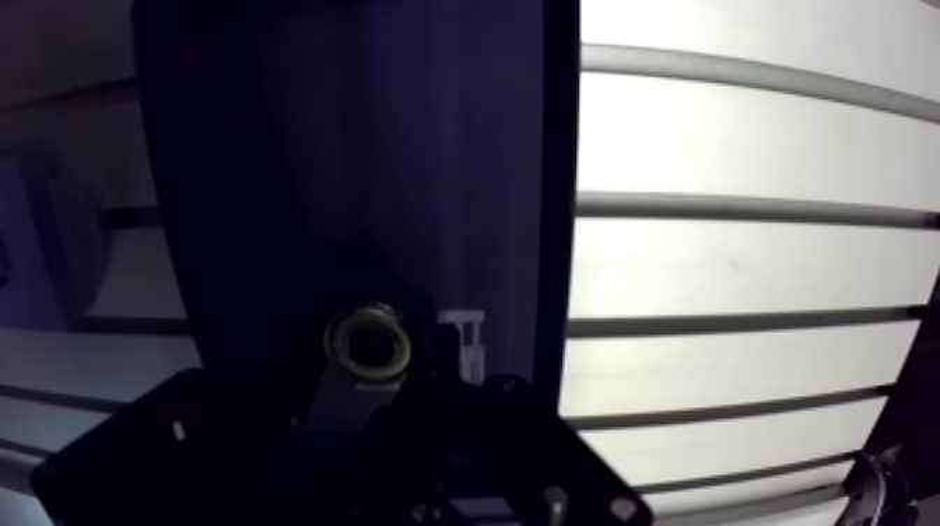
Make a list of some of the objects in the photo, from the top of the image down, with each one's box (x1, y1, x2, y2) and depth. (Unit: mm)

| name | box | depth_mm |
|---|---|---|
| white plastic part | [578, 73, 940, 211] | 168 |
| white plastic part | [569, 218, 940, 319] | 190 |
| white plastic part | [88, 228, 186, 319] | 192 |
| white plastic part | [560, 320, 919, 417] | 212 |
| white plastic part | [0, 329, 201, 401] | 214 |
| white plastic part | [581, 397, 887, 485] | 235 |
| white plastic part | [643, 462, 852, 516] | 254 |

